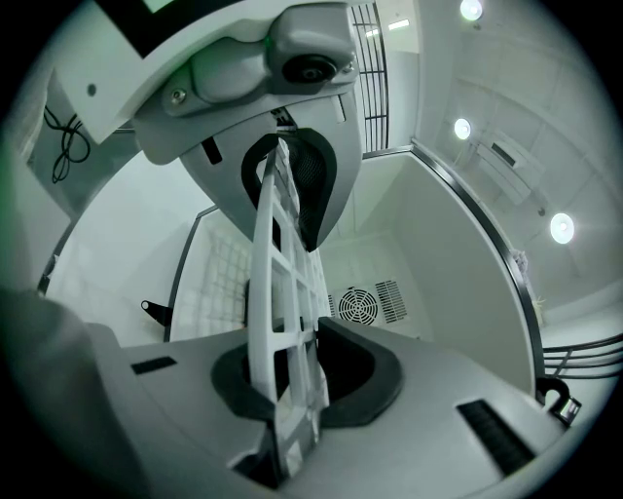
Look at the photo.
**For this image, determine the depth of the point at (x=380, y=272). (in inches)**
Approximately 12.5 inches.

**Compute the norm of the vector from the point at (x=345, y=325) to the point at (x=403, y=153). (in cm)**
The distance is about 27.0 centimetres.

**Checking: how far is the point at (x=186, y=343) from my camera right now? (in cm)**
Looks like 5.0 centimetres.

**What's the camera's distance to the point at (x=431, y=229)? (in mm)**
Looks like 192 millimetres.

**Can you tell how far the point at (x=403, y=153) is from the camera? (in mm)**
Approximately 196 millimetres.

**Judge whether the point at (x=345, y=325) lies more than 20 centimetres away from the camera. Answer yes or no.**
No.

